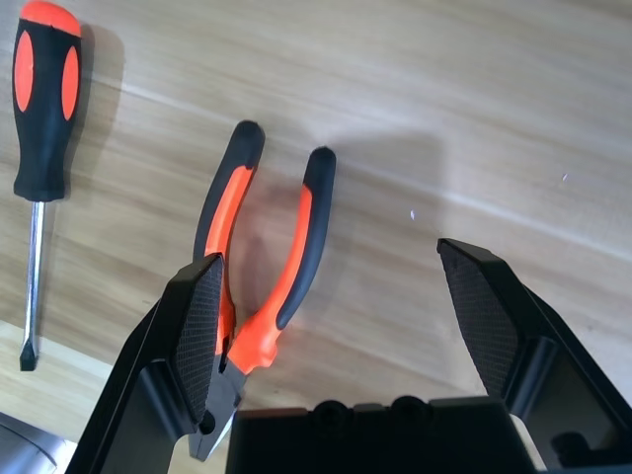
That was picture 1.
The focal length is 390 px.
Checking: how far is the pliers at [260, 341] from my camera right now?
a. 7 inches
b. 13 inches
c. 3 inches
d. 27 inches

a

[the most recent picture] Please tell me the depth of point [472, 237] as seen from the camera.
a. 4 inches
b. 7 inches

b

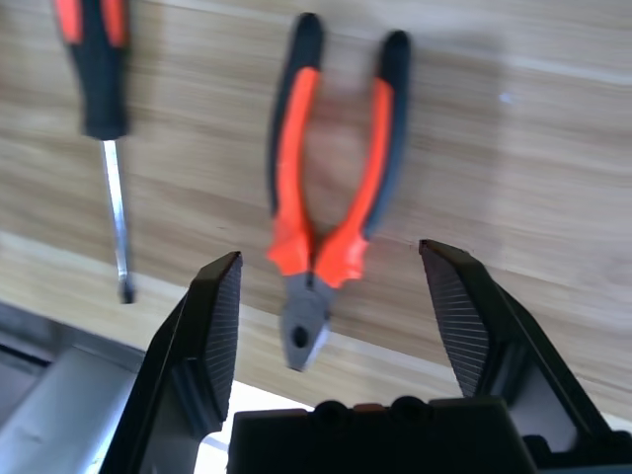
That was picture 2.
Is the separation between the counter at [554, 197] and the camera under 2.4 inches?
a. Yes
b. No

b

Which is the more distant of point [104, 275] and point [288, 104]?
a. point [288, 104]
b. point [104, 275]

b

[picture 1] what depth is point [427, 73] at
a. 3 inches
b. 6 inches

b

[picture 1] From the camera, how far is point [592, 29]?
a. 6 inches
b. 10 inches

a

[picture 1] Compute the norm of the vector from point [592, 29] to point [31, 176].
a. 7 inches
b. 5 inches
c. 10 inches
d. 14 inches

c

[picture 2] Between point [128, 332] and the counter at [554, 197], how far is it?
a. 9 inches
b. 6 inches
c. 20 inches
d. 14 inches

a

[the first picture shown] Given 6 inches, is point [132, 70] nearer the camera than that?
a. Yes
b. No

b

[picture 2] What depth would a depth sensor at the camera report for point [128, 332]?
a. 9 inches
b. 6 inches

a

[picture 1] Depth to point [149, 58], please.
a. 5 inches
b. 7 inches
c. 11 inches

b

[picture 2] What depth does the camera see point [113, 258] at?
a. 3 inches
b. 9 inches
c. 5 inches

b

